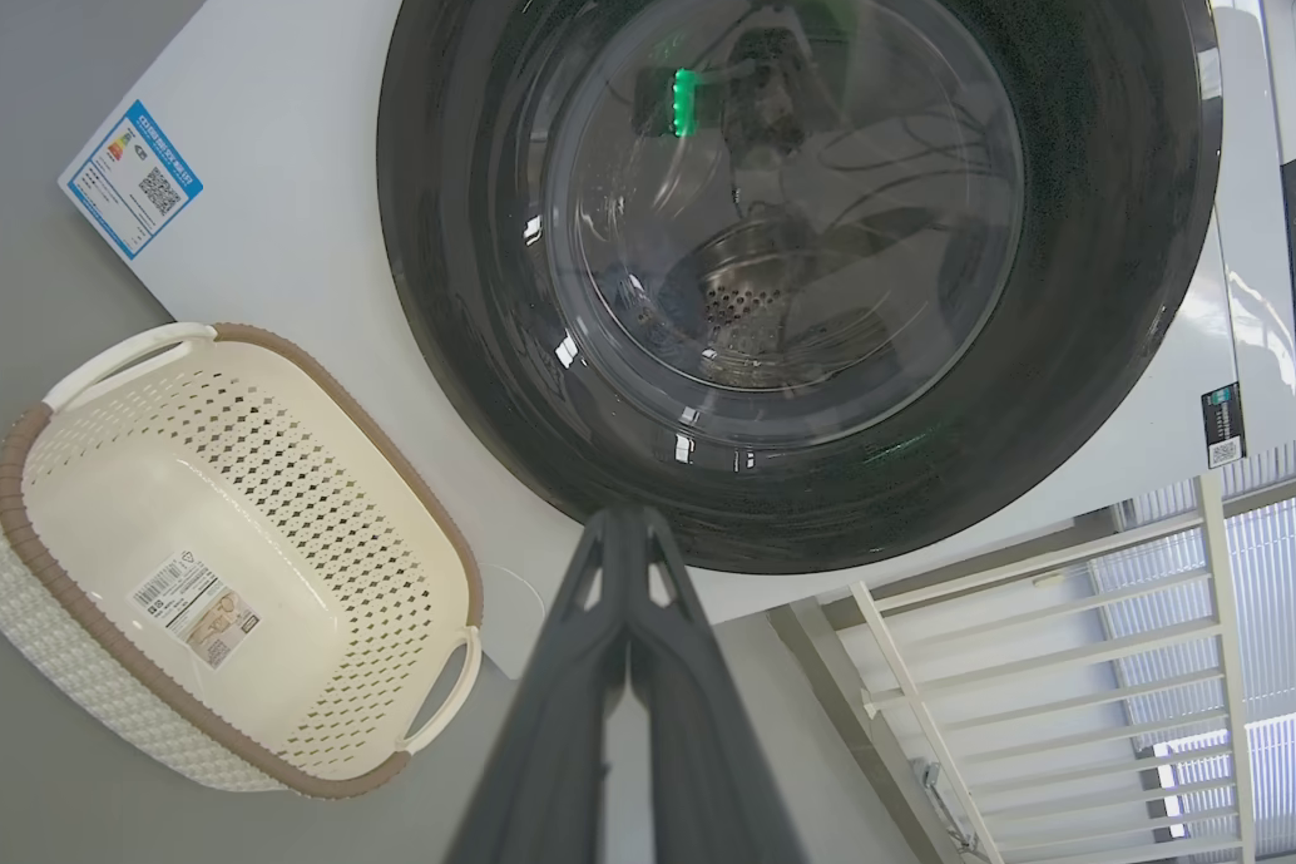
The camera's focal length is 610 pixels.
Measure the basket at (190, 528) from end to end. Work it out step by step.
Real span ≈ 27.7 cm
Opposite edges: (52, 390), (414, 752)
Span in pixels = √((414 - 52)² + (752 - 390)²) = 512 px
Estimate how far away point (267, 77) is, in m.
0.356
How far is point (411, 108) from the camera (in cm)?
33.2
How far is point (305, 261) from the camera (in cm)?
41.6
